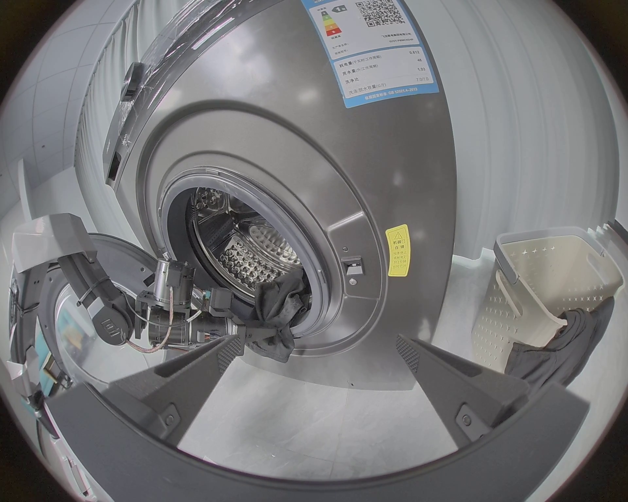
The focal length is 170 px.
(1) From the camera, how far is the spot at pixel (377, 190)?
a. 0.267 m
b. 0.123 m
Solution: b. 0.123 m
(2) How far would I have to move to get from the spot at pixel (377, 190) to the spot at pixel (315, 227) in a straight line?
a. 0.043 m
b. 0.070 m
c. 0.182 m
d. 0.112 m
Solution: b. 0.070 m
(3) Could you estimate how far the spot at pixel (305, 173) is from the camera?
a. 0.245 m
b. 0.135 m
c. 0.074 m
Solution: b. 0.135 m
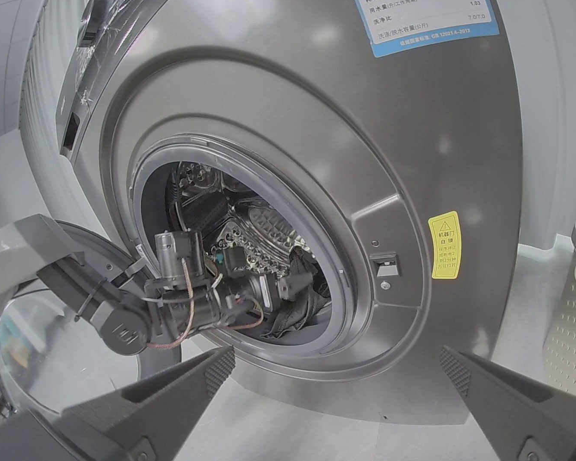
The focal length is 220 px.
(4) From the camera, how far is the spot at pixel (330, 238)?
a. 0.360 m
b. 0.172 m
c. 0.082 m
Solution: b. 0.172 m
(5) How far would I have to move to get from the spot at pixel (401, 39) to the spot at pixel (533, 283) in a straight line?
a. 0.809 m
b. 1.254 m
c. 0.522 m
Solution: a. 0.809 m
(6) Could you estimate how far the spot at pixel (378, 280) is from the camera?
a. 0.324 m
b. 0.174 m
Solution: b. 0.174 m
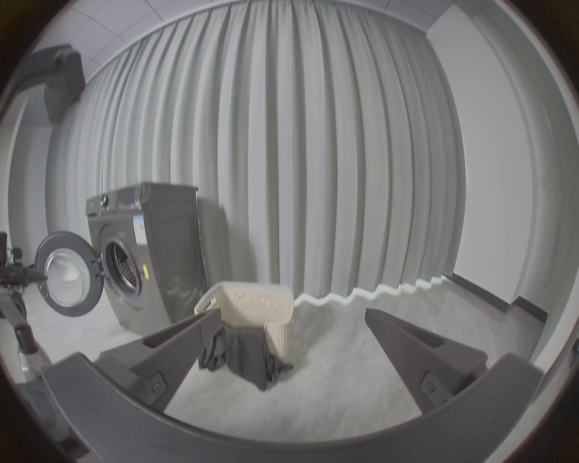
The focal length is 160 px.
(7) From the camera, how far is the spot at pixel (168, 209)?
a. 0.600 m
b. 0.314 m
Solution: a. 0.600 m
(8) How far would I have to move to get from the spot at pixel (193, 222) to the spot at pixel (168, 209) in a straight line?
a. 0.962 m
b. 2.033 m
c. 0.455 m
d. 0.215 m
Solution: d. 0.215 m
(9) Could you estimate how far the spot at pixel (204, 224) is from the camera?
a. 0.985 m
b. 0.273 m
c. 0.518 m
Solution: a. 0.985 m
